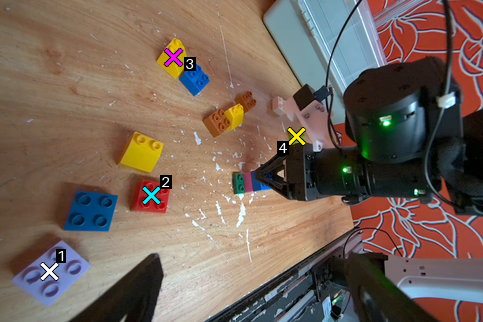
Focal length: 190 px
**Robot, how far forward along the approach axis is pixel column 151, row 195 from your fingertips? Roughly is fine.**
10 centimetres

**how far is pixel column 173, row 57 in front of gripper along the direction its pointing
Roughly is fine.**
22 centimetres

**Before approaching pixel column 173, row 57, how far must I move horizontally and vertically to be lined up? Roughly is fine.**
left by 11 centimetres; up by 8 centimetres

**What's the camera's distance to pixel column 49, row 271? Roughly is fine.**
14 centimetres

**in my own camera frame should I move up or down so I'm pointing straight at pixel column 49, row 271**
down

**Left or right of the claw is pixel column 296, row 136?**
right

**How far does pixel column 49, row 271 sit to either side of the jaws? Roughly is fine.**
left by 16 centimetres

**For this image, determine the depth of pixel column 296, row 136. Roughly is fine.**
49 centimetres

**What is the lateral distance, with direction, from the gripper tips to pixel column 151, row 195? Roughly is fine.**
left by 11 centimetres

